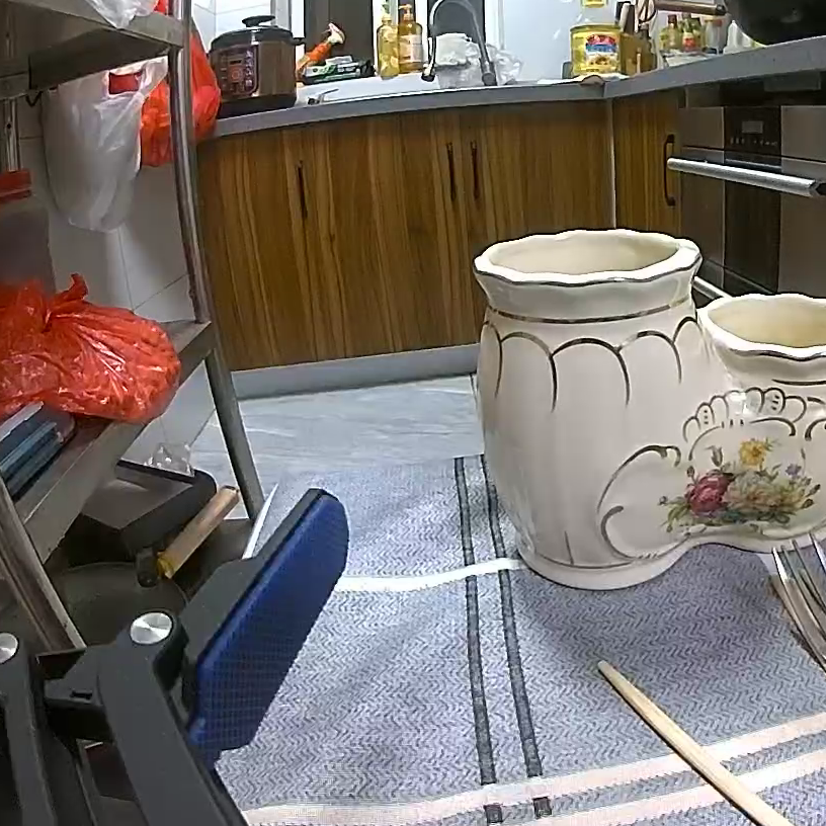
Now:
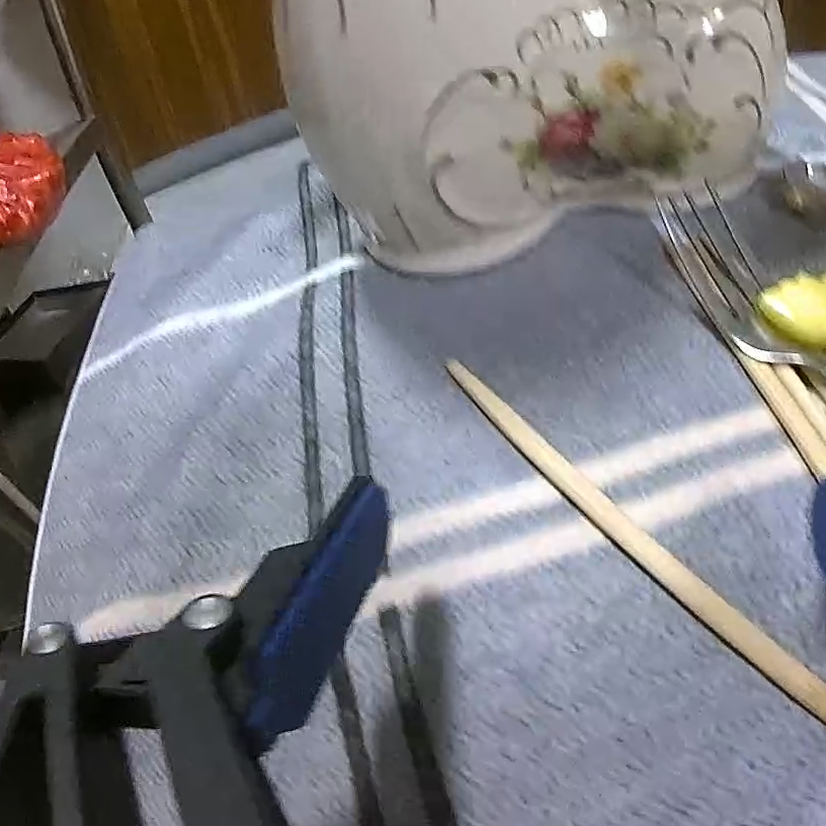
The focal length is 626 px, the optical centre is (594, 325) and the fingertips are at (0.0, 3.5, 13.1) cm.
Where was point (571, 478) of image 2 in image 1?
[697, 754]
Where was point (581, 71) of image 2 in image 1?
[725, 445]
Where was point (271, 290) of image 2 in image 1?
[433, 573]
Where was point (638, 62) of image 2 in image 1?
[768, 439]
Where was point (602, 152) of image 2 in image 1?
[731, 506]
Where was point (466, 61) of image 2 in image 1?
[645, 438]
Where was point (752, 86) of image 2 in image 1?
out of view
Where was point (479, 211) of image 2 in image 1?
[633, 547]
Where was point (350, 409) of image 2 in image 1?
[514, 687]
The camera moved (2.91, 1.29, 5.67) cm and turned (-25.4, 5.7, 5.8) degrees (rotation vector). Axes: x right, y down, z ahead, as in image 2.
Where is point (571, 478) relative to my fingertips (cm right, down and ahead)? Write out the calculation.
Match in image 1: (697, 754)
Lens distortion: too large to triangulate
Depth by eye ≈ 14.6 cm
Right of the camera = (x - centre x) * depth / focal length = (571 - 594) * 14.6 / 626 = -0.5 cm
Down from the camera = (y - centre y) * depth / focal length = (478 - 325) * 14.6 / 626 = 3.6 cm
Offset = (right, down, depth) - fingertips = (-0.5, 3.6, 14.6) - (0.0, 3.5, 13.1) = (-0.5, 0.1, 1.5) cm
Between the fingers? maybe
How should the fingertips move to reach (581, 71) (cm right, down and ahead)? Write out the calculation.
Match in image 1: (725, 445)
Lens distortion: too large to triangulate
Depth by eye ≈ 17.4 cm
Right of the camera ≈ -0.4 cm
Down from the camera ≈ -7.5 cm
Offset = (right, down, depth) - fingertips = (-0.4, -7.5, 17.4) - (0.0, 3.5, 13.1) = (-0.4, -11.0, 4.3) cm
Between the fingers? no
